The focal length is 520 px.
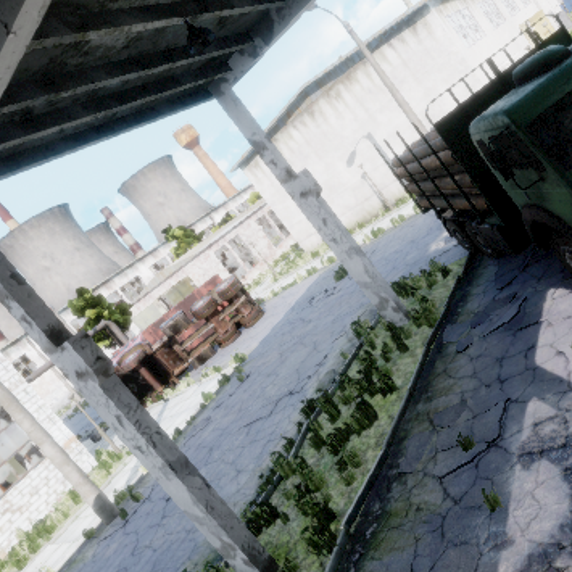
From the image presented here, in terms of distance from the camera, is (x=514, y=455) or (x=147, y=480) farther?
(x=147, y=480)

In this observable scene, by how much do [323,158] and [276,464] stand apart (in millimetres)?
23032

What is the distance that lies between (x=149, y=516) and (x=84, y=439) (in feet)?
72.7

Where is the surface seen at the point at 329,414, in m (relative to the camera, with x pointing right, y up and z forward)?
(1.05, -2.76, 11.81)

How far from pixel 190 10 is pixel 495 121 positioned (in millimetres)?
5389

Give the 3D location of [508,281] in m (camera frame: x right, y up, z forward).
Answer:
(5.11, 0.15, 11.30)

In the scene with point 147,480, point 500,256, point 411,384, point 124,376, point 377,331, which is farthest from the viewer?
point 124,376

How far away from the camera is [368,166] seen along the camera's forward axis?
30.0 metres

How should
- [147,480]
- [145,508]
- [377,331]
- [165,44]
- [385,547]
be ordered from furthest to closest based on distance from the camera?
1. [147,480]
2. [145,508]
3. [377,331]
4. [165,44]
5. [385,547]

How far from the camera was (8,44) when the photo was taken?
541cm

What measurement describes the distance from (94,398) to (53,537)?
14.0 m

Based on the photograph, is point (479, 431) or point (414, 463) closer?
point (479, 431)

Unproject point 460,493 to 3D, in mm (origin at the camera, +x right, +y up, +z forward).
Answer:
(2427, -2788, 7218)

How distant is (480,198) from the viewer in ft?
33.1

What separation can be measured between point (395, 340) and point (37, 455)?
22.4m

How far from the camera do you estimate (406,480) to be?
8.30m

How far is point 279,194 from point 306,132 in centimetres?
510

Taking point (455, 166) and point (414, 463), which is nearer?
point (414, 463)

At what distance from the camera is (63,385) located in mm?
67072

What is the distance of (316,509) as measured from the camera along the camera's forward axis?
30.7 feet

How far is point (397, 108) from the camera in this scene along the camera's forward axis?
27.2 meters

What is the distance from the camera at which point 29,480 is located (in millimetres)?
24216

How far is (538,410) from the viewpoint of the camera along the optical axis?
24.1ft
